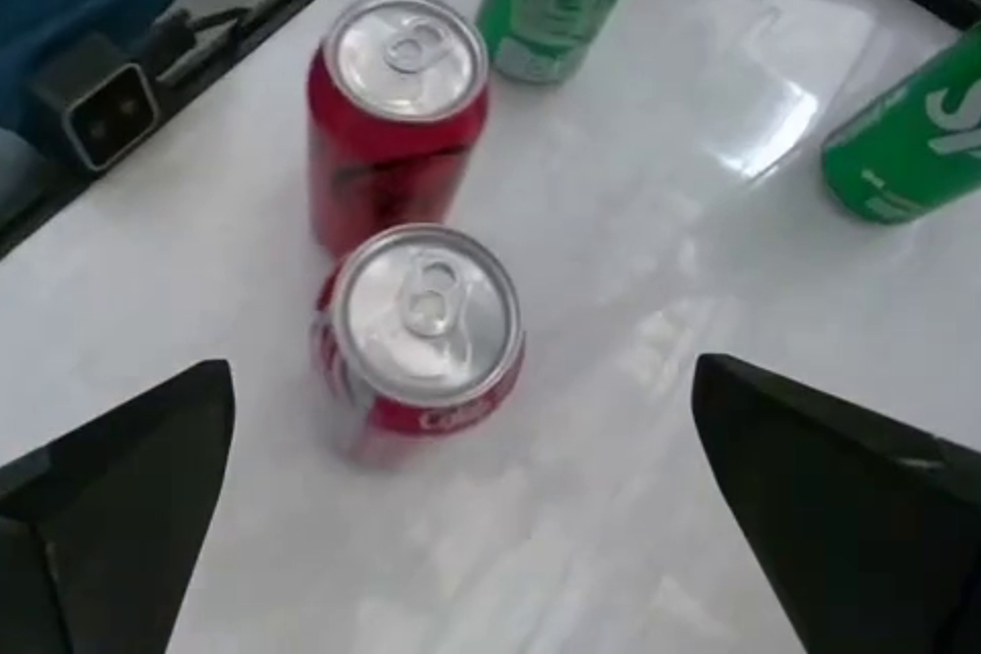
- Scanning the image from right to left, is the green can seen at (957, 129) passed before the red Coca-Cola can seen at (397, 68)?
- Yes
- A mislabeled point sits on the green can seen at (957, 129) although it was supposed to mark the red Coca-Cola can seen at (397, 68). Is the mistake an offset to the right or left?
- Right
